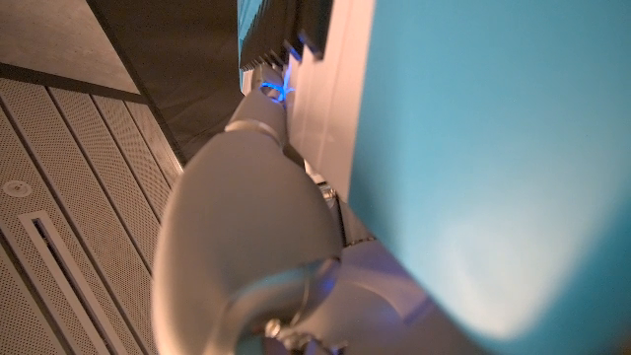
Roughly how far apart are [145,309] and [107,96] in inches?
50.70

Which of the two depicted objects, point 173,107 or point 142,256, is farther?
point 142,256

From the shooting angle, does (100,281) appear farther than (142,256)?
No

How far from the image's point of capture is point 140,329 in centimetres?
106.4

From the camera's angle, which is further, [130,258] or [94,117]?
[94,117]

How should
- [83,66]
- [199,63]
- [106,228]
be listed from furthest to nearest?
[83,66]
[106,228]
[199,63]

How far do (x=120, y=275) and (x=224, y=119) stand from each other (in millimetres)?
964

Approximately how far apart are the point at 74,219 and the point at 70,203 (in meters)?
0.08

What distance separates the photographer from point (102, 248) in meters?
1.08

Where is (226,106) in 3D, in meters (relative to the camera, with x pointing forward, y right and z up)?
(0.743, -0.307, 0.255)

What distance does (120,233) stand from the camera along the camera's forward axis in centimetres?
117.3

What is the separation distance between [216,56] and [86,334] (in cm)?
115.9

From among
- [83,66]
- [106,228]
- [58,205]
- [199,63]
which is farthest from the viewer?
[83,66]

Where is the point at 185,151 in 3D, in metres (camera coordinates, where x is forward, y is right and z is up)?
(0.812, -0.486, 0.127)

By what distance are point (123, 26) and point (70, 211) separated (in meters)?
0.84

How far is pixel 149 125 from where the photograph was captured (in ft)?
5.37

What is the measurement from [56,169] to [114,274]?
21.43 inches

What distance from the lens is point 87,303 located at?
94.9 centimetres

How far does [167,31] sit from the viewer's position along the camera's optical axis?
0.73 m

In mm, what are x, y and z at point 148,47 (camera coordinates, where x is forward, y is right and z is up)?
(755, -581, 447)

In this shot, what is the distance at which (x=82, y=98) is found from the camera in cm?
131.1

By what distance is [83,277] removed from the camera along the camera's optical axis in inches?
38.33

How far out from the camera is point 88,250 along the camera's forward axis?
3.369 feet
